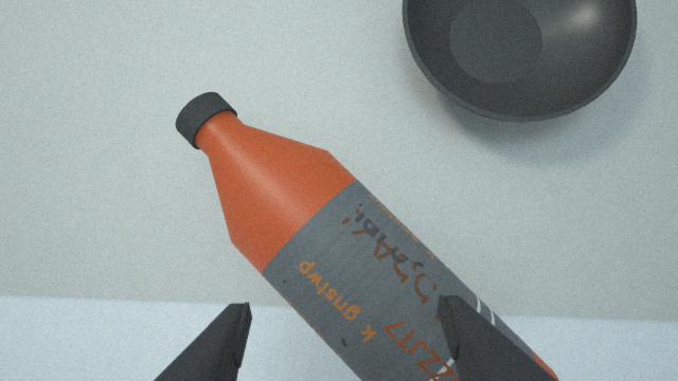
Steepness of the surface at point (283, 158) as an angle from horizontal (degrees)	38 degrees
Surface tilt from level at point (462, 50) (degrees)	0 degrees
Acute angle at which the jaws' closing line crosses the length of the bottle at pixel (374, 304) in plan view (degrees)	47 degrees
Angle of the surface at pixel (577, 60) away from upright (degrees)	52 degrees
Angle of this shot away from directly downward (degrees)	7 degrees
